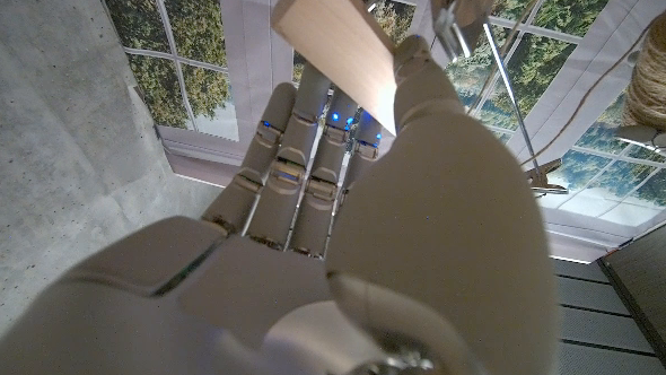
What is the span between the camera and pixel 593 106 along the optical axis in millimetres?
567

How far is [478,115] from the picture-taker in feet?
2.017

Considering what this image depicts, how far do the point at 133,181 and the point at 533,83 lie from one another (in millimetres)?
1125

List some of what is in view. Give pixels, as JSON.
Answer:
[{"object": "wooden stick", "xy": [338, 51]}, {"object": "spool", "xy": [662, 64]}]

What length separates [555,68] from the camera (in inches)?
20.75

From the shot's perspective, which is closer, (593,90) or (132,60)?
(593,90)

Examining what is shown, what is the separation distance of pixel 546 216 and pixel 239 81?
984 millimetres

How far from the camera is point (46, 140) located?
0.547 m

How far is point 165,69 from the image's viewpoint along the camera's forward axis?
0.630 meters

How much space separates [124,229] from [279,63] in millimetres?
695

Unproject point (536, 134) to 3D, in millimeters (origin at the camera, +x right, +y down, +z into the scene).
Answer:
(511, -121, 623)

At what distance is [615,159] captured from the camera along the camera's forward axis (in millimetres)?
641

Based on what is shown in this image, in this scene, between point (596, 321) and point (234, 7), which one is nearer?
point (234, 7)

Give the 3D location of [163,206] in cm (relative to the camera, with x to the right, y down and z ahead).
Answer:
(-65.5, 6.8, 97.7)

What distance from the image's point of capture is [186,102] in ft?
2.254

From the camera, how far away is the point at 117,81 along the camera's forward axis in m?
0.676

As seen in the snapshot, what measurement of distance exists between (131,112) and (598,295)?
260.4 centimetres
